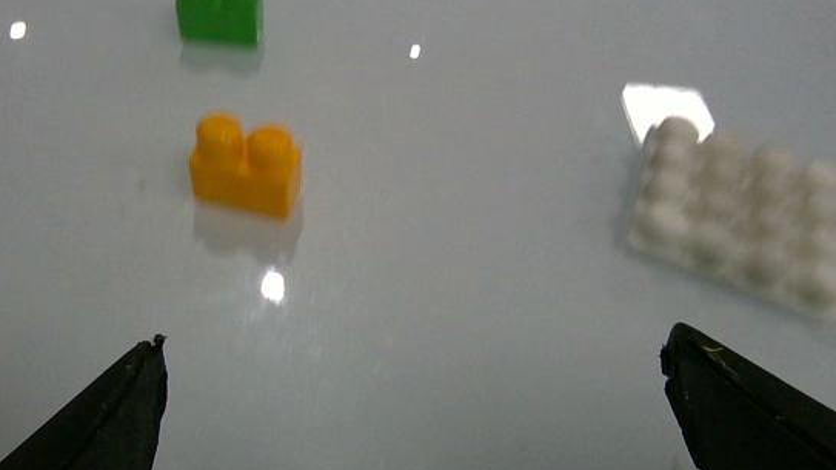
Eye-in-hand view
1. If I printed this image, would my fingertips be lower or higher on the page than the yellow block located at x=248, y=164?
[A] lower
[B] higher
A
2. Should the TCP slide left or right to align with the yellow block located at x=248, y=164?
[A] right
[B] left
B
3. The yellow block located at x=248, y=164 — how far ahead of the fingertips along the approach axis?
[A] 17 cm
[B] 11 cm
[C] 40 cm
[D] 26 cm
D
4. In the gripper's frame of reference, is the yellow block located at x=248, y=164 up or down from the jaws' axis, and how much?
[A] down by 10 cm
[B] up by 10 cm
A
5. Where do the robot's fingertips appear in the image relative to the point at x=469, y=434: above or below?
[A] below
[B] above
B
